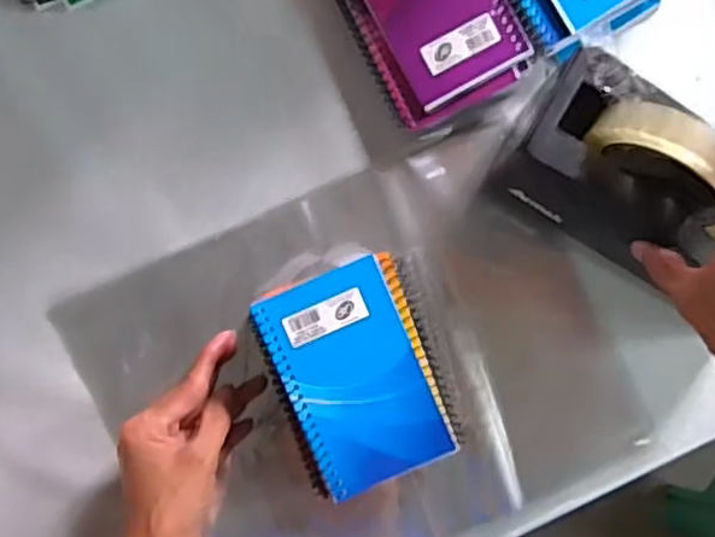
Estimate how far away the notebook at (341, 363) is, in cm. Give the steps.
Opposite edges: (316, 275), (399, 478)
Actual size ~ 13.4 cm
Size in pixels = sqrt((399 - 316)**2 + (478 - 275)**2) = 219 px
Focal length ~ 760 px
Depth = focal length * actual size / size in pixels = 760 * 13.4 / 219 = 46.5 cm
